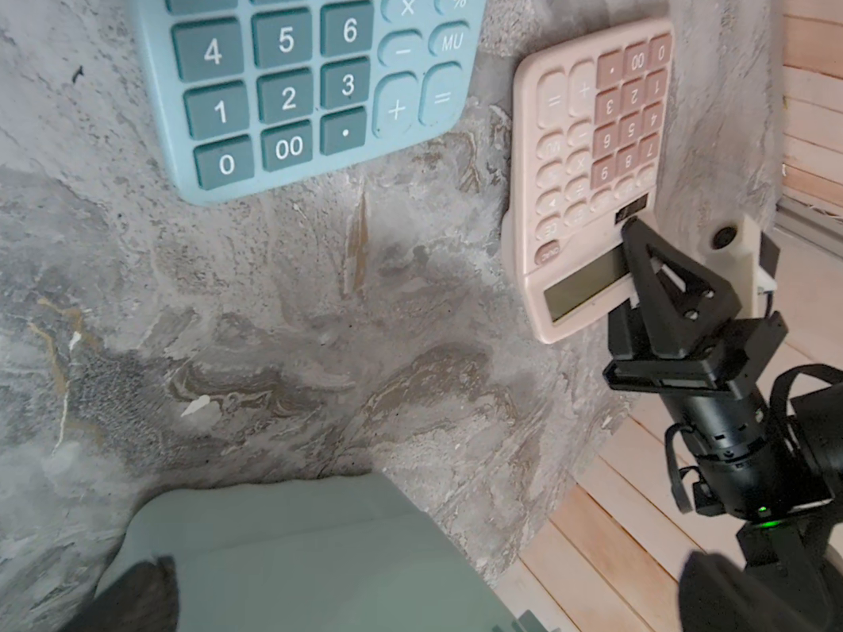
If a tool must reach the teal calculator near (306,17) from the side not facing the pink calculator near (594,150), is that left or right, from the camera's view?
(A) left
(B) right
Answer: A
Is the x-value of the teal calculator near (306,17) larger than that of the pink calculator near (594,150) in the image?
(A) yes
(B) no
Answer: B
